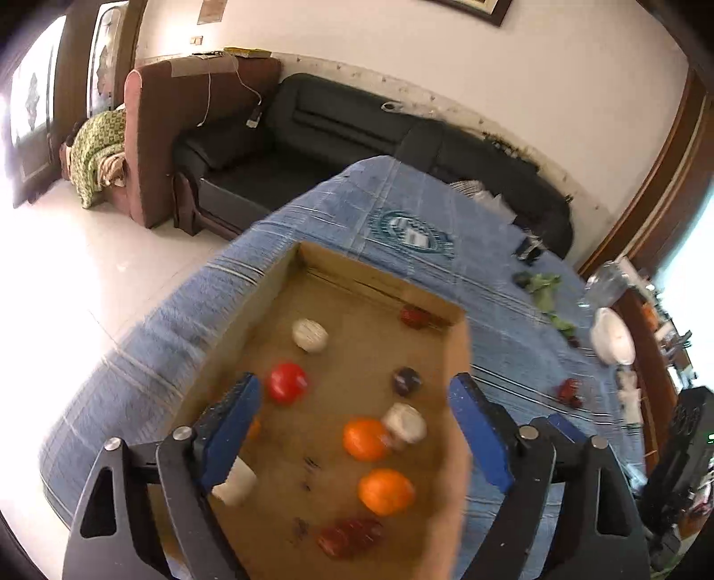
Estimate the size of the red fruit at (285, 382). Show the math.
Physical span ≈ 2.8 cm
Endpoints: (273, 368), (298, 397)
Span in the image = √((298 − 273)² + (397 − 368)²) = 38 px
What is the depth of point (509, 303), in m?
0.393
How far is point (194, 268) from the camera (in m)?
1.135
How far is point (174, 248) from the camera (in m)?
1.162
